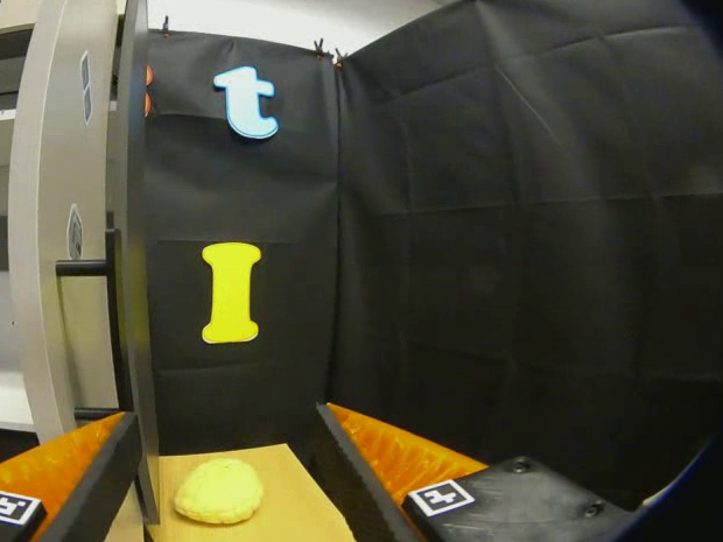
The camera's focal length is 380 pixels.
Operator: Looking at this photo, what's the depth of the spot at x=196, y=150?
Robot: 95.5 cm
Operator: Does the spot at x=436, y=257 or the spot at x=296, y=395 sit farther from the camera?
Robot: The spot at x=296, y=395
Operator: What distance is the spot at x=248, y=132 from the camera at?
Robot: 103.2 cm
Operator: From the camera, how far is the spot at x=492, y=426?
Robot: 82.5 cm
